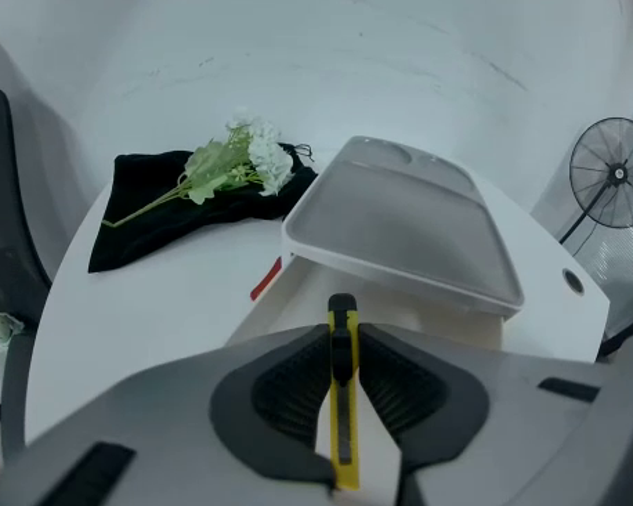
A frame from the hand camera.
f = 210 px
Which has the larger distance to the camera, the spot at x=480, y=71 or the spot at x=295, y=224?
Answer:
The spot at x=480, y=71.
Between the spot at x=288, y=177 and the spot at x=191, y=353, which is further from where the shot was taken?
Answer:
The spot at x=288, y=177.
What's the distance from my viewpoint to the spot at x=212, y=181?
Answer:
9.6 inches.
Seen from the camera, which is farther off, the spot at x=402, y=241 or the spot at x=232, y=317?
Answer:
The spot at x=232, y=317.
